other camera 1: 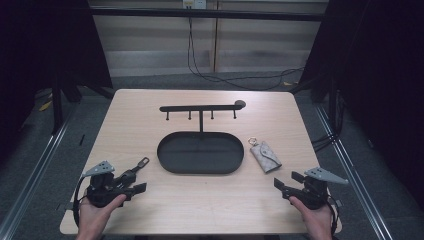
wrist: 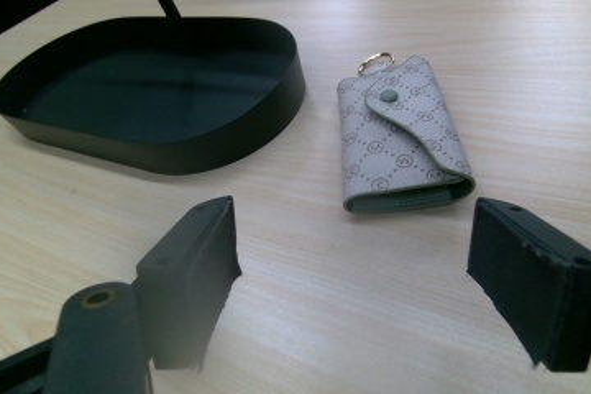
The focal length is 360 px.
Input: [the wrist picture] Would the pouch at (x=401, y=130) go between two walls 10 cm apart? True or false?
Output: true
